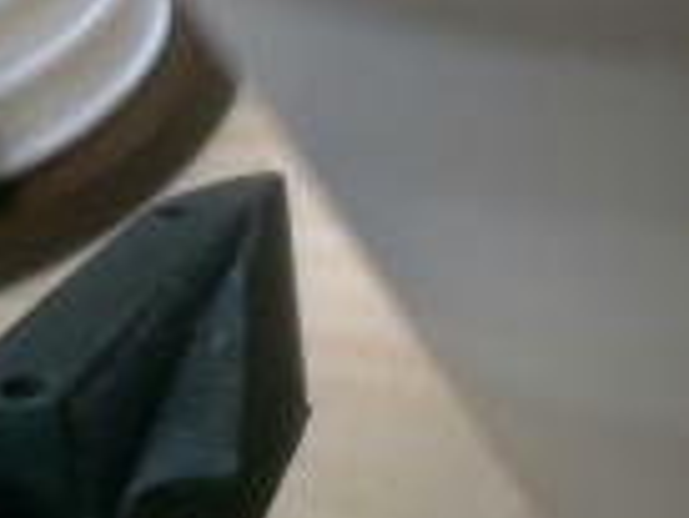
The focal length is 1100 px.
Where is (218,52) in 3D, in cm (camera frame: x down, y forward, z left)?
(-3.8, 20.9, 2.2)

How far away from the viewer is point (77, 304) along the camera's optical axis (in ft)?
0.261

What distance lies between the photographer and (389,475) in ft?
0.492

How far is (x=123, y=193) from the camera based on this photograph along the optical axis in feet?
0.652

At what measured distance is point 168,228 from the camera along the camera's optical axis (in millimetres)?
89

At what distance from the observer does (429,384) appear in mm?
157

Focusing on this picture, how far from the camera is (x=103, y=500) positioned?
0.071 meters

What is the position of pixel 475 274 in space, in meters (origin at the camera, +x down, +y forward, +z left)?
(0.001, 0.065, -0.008)

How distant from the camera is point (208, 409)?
77 mm

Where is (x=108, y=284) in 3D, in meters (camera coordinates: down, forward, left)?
(0.001, 0.082, 0.015)

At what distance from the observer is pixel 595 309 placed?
6.3 cm

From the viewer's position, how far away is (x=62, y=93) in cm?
19.5
